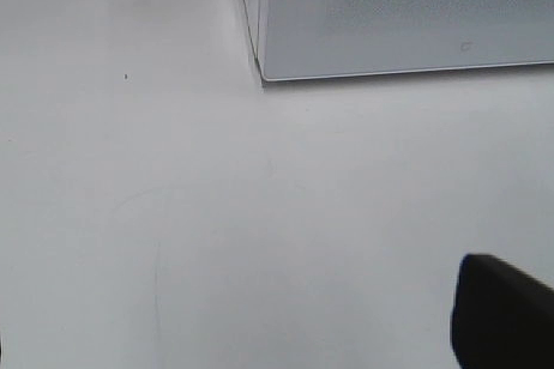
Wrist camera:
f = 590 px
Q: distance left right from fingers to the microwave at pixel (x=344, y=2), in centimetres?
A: right 9.9 centimetres
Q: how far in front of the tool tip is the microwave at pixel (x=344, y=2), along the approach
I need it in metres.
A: approximately 0.388 metres
